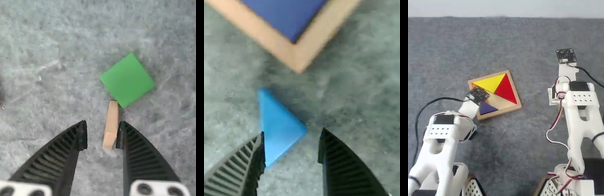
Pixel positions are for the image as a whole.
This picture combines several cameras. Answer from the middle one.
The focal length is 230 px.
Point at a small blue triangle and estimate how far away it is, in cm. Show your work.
Location: (278, 128)
Endpoints: (261, 128), (302, 122)
Apparent span = sqrt((302 - 261)^2 + (128 - 122)^2) = 41 px
Actual span: about 2.3 cm
Distance = focal length * actual span / apparent span = 230 * 2.3 / 41 = 12.9 cm
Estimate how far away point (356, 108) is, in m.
0.128
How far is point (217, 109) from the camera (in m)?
0.138
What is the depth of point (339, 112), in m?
0.130
